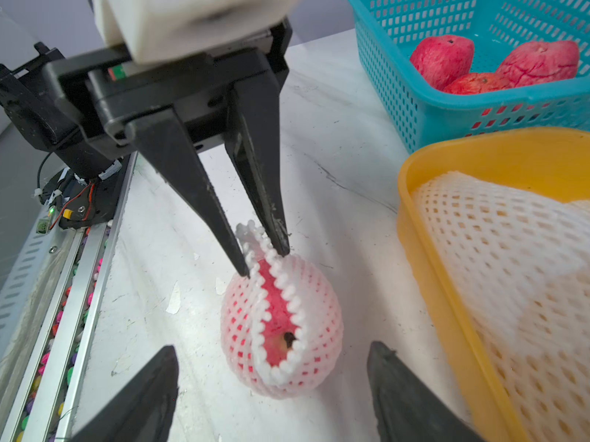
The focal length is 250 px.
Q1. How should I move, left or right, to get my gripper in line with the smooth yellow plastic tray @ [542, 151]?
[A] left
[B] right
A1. [B]

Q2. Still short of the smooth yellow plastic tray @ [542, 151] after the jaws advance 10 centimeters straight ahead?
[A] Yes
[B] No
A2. [A]

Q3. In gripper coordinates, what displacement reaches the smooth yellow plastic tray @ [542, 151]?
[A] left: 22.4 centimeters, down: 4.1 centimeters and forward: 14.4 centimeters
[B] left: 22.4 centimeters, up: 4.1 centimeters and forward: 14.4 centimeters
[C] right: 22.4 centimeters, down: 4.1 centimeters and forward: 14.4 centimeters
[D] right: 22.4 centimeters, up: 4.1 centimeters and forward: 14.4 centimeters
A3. [D]

